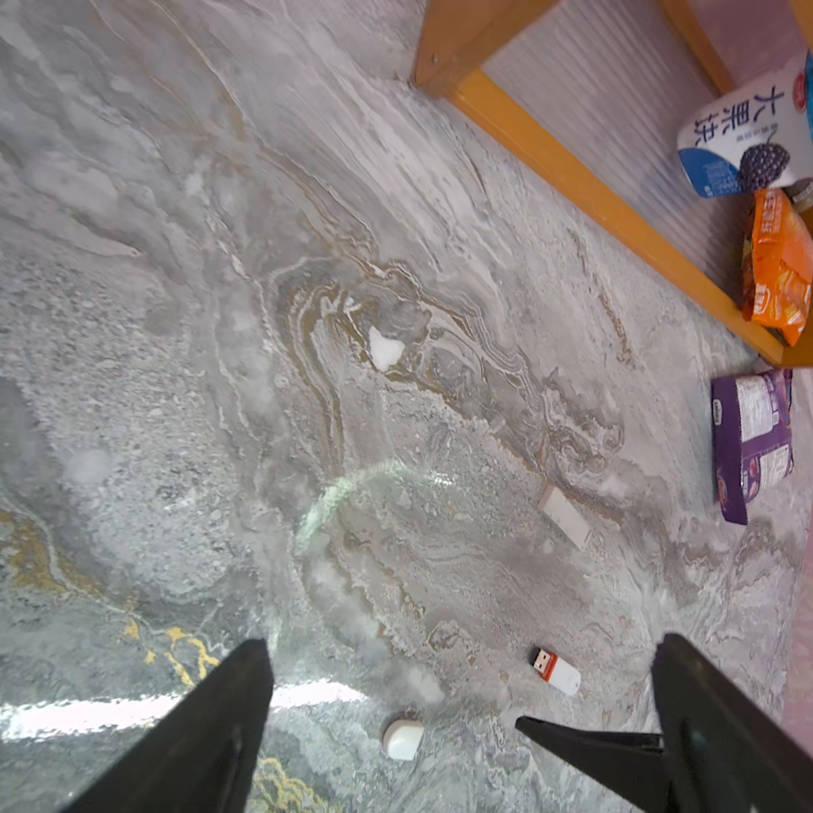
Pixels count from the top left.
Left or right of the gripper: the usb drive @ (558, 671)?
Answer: right
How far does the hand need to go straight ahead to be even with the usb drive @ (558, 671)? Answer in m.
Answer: 0.142
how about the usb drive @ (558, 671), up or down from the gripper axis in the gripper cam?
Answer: down
